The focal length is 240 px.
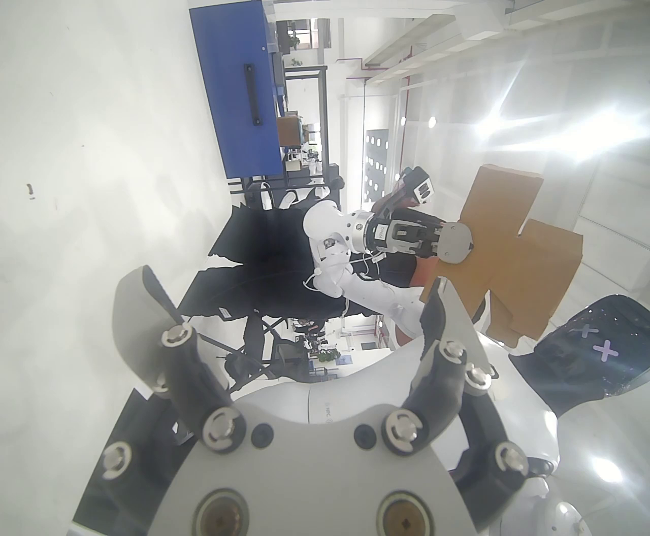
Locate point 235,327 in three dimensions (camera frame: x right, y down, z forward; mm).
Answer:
(-851, 635, 2556)

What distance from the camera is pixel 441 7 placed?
4.316m

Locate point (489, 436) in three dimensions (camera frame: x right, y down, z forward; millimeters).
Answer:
(49, 48, 65)

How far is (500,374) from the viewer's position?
408 millimetres

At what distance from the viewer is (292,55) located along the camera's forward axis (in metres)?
6.241

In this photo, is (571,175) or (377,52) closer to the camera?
(571,175)

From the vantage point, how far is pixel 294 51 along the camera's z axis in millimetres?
6183

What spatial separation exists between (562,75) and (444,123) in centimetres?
255.2

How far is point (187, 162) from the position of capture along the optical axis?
0.434m

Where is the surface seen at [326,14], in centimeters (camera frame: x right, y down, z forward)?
(21.0, -515.4, 461.8)

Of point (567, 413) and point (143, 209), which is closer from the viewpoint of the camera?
point (143, 209)

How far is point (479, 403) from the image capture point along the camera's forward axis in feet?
0.242

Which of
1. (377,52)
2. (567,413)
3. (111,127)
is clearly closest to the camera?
(111,127)

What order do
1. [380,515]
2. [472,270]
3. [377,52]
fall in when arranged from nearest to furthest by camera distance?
[380,515], [472,270], [377,52]

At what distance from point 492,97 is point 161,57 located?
694.5cm

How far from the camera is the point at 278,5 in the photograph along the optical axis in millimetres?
4519

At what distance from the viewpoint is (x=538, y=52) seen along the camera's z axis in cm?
409.1

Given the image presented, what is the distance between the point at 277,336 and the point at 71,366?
207.9 centimetres

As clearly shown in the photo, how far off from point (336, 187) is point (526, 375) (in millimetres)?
3561

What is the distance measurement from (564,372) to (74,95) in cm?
81.9

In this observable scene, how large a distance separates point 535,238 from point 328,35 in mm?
8164

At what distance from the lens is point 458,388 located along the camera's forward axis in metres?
0.070

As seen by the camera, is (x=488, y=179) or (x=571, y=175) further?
(x=571, y=175)
